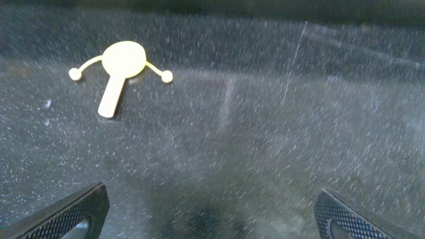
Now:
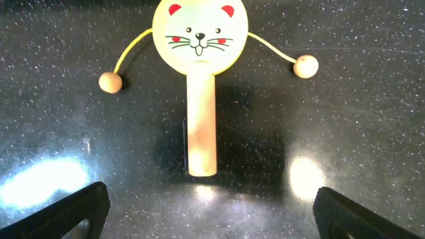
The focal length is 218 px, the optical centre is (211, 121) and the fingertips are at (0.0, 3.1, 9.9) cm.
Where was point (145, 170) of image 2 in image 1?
[76, 118]
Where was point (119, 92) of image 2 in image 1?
[78, 81]
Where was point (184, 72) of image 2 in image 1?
[110, 74]
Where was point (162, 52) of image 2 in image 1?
[104, 65]
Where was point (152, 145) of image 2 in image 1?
[85, 106]
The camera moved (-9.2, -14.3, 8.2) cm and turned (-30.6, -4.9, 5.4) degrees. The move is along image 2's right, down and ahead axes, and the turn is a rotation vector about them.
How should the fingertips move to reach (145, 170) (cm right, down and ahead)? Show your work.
In image 1: (76, 118)
Lens distortion: small
Corrected for the turn = (76, 118) rotated by (30.6, 4.9, -5.4) degrees = (78, 6)
Disparity in y = 6 - 170 = -164 px
Pixels from centre = 6 - 121 = -115 px
Depth = (focal length · move down - pixels from centre · move ahead) / disparity = (218 · (-14.3) - (-115) · 8.2) / (-164) = (-3117.4 - (-943)) / (-164) = -2174.4 / (-164) = 13.3 cm
Right of the camera = (x - centre x) · depth / focal length = (145 - 211) · 13.3 / 218 = -4.0 cm
Down from the camera = (y - centre y) · depth / focal length = (170 - 121) · 13.3 / 218 = 3.0 cm
Offset = (right, down, depth) - fingertips = (-4.0, 3.0, 13.3) - (0.0, 3.1, 9.9) = (-4.0, -0.1, 3.4) cm
Between the fingers? no
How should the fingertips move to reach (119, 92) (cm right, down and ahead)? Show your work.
In image 1: (78, 81)
Lens distortion: small
Corrected for the turn = (78, 81) rotated by (30.6, 4.9, -5.4) degrees = (61, -44)
Disparity in y = -44 - 92 = -136 px
Pixels from centre = -44 - 121 = -165 px
Depth = (focal length · move down - pixels from centre · move ahead) / disparity = (218 · (-14.3) - (-165) · 8.2) / (-136) = (-3117.4 - (-1353)) / (-136) = -1764.4 / (-136) = 13.0 cm
Right of the camera = (x - centre x) · depth / focal length = (119 - 211) · 13.0 / 218 = -5.5 cm
Down from the camera = (y - centre y) · depth / focal length = (92 - 121) · 13.0 / 218 = -1.7 cm
Offset = (right, down, depth) - fingertips = (-5.5, -1.7, 13.0) - (0.0, 3.1, 9.9) = (-5.5, -4.8, 3.1) cm
Between the fingers? no
